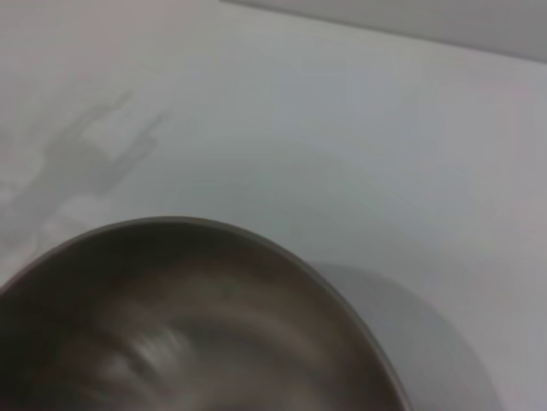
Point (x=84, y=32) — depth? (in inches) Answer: ~17.4 in
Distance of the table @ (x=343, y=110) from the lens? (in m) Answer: ~0.350 m
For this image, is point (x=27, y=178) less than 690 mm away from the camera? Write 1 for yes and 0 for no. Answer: 1
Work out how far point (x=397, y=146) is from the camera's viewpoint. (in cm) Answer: ~32.8 cm
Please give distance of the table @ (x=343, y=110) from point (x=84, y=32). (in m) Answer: ~0.242 m
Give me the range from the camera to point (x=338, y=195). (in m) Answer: ~0.321 m
